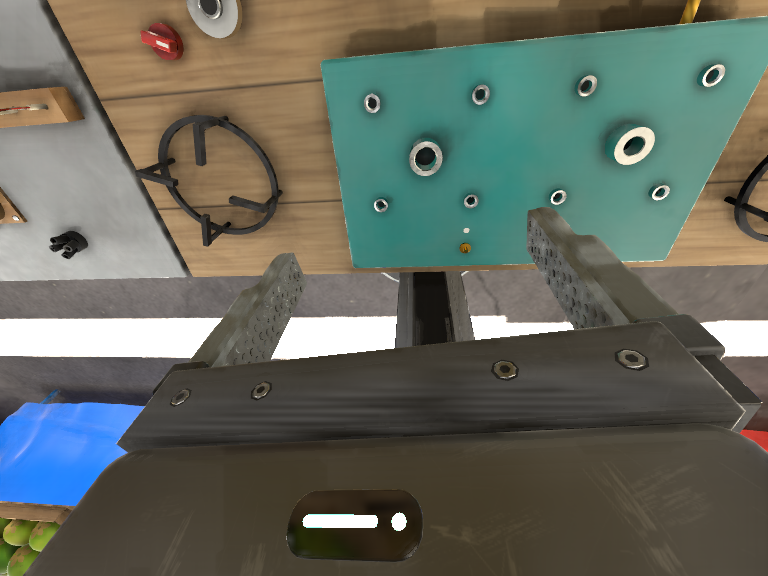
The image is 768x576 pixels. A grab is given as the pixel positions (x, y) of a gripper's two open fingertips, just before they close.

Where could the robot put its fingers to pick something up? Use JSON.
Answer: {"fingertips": [[158, 12], [174, 70]]}

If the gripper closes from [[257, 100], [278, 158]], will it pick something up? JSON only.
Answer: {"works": false, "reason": "finger_hits_object"}

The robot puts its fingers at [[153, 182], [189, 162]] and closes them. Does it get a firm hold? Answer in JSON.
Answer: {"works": true}

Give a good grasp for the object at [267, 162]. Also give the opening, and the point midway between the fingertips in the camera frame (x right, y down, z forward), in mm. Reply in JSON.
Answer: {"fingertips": [[198, 108], [221, 169]], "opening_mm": 74, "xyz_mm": [-230, -195, 411]}

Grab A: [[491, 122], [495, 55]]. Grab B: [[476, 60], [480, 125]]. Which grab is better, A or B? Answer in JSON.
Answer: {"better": "B", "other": "slips"}

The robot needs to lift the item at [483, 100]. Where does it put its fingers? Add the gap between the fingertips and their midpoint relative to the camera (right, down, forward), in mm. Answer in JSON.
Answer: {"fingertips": [[469, 113], [489, 73]], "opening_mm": 40, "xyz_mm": [103, -210, 335]}

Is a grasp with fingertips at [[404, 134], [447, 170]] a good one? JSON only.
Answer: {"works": true}

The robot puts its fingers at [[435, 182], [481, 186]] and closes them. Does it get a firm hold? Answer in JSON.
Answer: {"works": false, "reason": "misses"}

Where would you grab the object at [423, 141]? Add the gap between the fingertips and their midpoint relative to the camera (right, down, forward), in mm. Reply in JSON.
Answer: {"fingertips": [[401, 159], [449, 150]], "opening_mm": 58, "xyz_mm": [49, -160, 373]}

